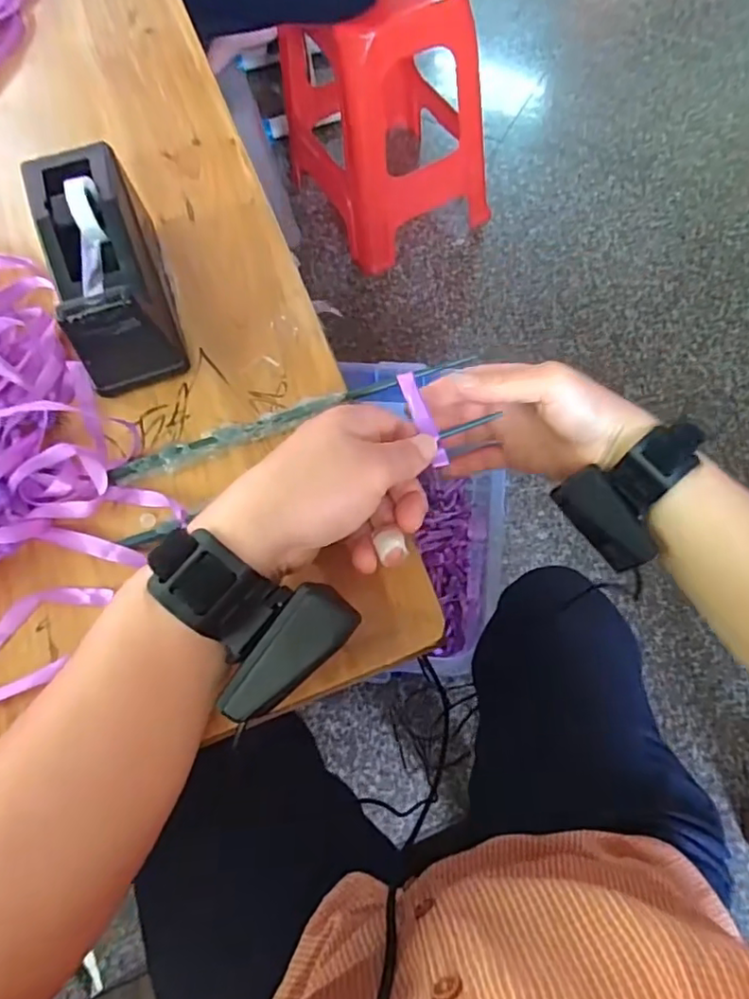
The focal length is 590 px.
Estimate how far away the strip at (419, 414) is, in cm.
36.7
